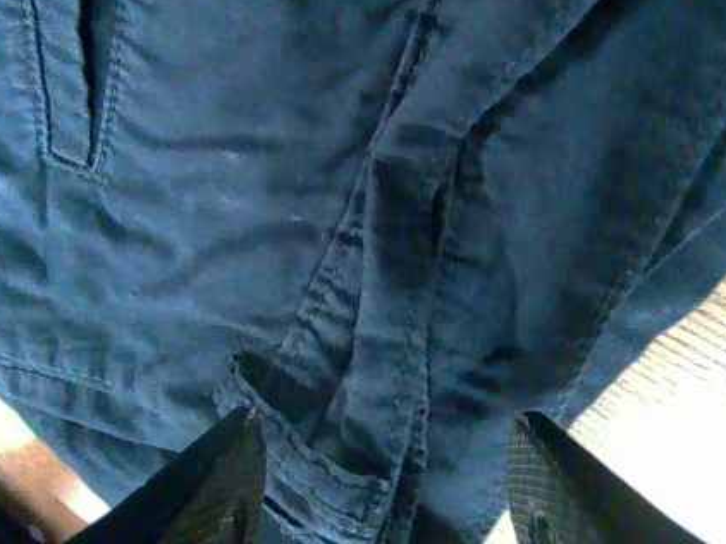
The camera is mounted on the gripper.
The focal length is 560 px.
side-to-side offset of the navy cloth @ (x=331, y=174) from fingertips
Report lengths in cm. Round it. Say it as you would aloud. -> left: one centimetre
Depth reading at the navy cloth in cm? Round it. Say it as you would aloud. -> eleven centimetres
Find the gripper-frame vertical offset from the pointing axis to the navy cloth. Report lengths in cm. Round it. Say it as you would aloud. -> up: three centimetres
